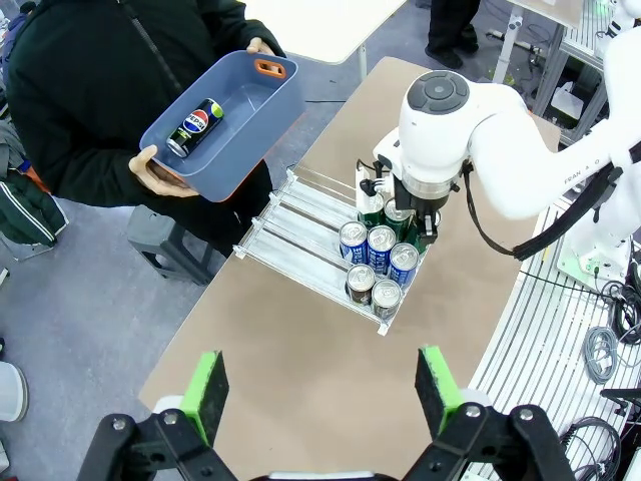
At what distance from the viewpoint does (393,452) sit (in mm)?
615

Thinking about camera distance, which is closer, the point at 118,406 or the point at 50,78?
the point at 50,78

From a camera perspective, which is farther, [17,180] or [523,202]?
[17,180]

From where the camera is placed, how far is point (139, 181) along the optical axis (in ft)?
1.976

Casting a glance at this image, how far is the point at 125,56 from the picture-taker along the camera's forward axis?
53.1 centimetres

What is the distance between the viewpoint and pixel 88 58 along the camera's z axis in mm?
483

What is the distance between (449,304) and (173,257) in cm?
120.9

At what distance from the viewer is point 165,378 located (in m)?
0.719

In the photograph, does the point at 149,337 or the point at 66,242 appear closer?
the point at 149,337

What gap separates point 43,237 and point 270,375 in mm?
1918

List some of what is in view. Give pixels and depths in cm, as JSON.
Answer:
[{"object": "blue bin", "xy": [262, 110], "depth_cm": 55.4}, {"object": "Pepsi can", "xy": [196, 126], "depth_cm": 61.8}]

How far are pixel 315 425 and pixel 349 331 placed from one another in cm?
20.6

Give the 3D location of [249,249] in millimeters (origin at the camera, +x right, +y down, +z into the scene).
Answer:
(-165, 13, 814)

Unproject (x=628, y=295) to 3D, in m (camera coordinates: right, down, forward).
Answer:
(0.869, 0.147, 0.746)

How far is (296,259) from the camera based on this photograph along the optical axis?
0.791 metres

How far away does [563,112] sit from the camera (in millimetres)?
1643

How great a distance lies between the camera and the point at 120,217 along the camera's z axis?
6.563 feet

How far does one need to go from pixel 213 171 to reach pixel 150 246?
1.051m
